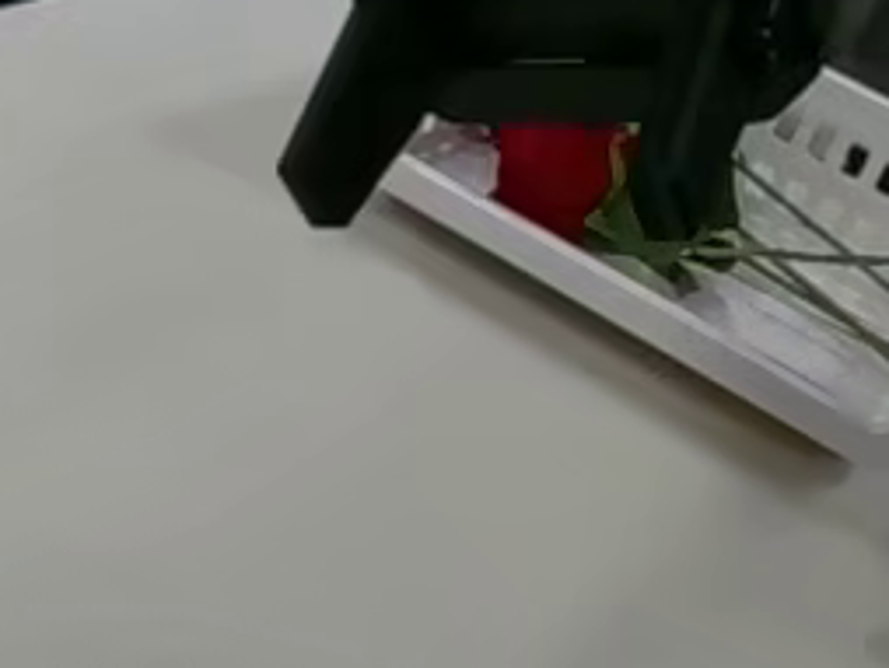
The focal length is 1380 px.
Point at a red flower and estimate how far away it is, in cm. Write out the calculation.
Location: (554, 176)
Opposite edges: (494, 142), (607, 189)
Apparent size = sqrt((607 - 494)^2 + (189 - 142)^2) = 122 px
True size: about 6.6 cm
Distance from the camera = focal length * true size / apparent size = 1380 * 6.6 / 122 = 74.7 cm
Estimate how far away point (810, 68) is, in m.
0.312
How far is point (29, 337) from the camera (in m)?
0.559
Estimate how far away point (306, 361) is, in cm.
61.1
